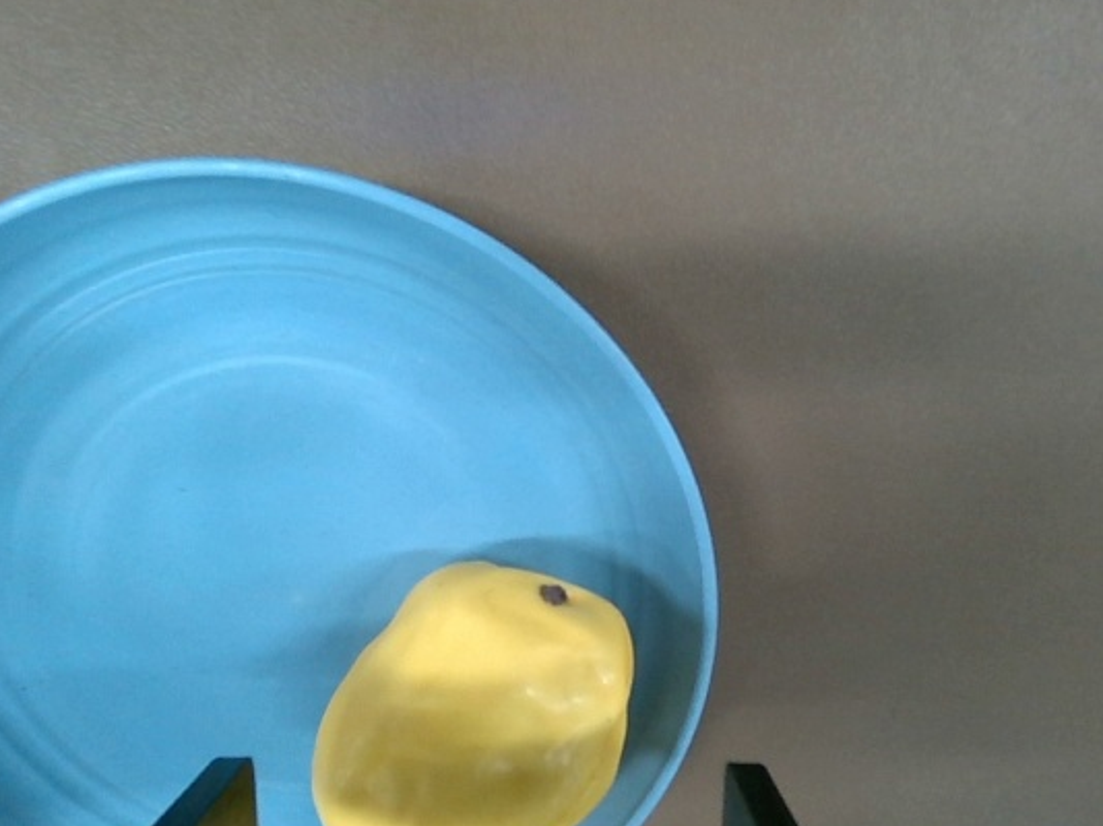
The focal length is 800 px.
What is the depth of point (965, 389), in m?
0.190
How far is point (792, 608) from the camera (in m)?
0.205
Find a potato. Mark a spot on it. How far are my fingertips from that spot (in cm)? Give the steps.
Where the fingertips would meet: pixel (497, 779), depth: about 16.4 cm
Potato: pixel (474, 729), depth: about 15.9 cm
Forward = object depth - fingertip depth = 15.9 - 16.4 = -0.5 cm
Right of the fingertips: about -0.4 cm
Down from the fingertips: about -1.2 cm
Distance = sqrt(forward^2 + right^2 + down^2) = sqrt((-0.5)^2 + (-0.4)^2 + (-1.2)^2) = 1.4 cm
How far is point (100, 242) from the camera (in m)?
0.158
